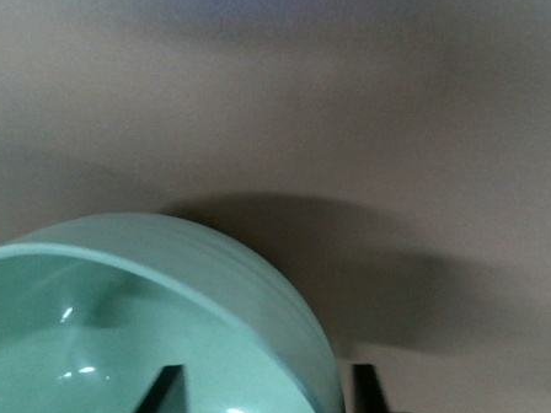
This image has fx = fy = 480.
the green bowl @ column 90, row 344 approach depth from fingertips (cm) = 3
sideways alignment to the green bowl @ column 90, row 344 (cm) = left by 8
